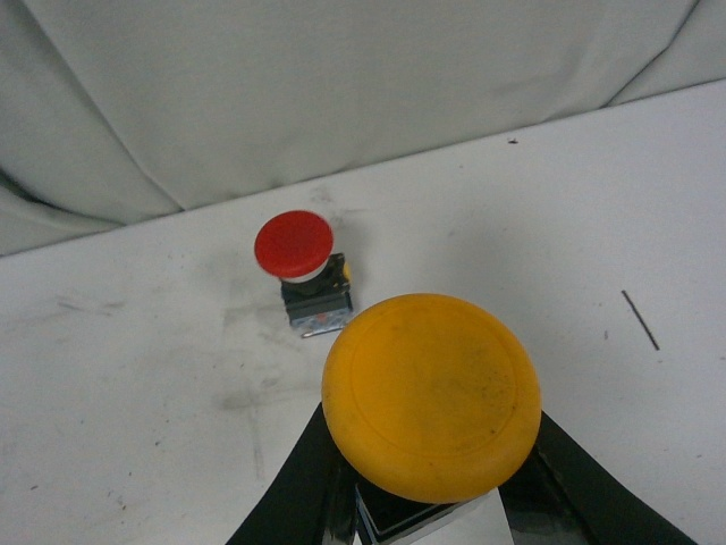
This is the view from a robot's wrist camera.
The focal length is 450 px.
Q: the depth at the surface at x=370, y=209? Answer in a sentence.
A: The z-distance from the camera to the surface at x=370, y=209 is 12.3 in.
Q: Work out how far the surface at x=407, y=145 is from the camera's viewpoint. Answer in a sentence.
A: The z-distance from the camera to the surface at x=407, y=145 is 12.6 in.
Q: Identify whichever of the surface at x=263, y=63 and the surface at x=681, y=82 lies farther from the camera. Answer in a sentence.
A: Measured from the camera, the farther of the surface at x=263, y=63 and the surface at x=681, y=82 is the surface at x=681, y=82.
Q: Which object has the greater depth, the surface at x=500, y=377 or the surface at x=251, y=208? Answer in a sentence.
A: Between the surface at x=500, y=377 and the surface at x=251, y=208, the one lying at greater depth is the surface at x=251, y=208.
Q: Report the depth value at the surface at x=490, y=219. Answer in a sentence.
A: In camera coordinates, the surface at x=490, y=219 has a depth of 11.6 in.
